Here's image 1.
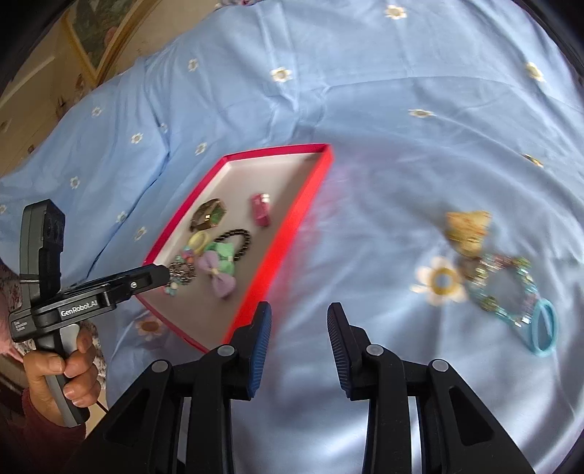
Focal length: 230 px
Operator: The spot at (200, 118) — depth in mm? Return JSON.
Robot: {"answer_mm": 571}
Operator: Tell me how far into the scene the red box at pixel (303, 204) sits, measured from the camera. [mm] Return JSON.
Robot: {"answer_mm": 243}
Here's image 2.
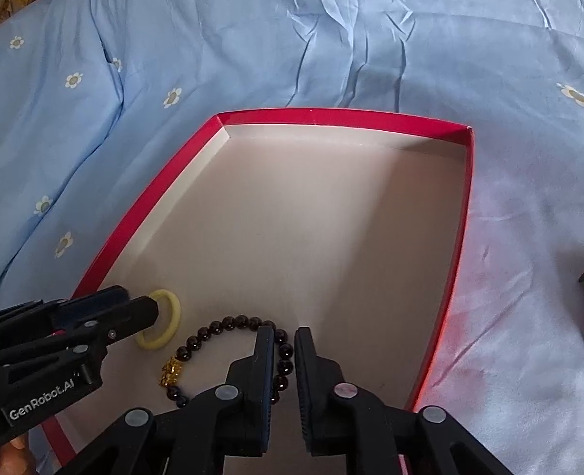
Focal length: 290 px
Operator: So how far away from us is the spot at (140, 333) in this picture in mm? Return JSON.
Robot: {"answer_mm": 156}
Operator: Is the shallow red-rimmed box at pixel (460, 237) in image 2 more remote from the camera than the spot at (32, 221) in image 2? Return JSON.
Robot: {"answer": false}
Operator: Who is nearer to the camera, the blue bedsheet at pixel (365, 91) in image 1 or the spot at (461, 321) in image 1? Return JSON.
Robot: {"answer": "spot at (461, 321) in image 1"}
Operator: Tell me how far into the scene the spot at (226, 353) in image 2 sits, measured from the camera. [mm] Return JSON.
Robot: {"answer_mm": 138}
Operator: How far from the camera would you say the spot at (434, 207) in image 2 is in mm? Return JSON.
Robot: {"answer_mm": 149}
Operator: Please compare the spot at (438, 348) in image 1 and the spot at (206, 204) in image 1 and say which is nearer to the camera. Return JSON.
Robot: {"answer": "spot at (438, 348) in image 1"}
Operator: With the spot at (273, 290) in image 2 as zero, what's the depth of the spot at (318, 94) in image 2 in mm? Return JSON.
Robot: {"answer_mm": 153}
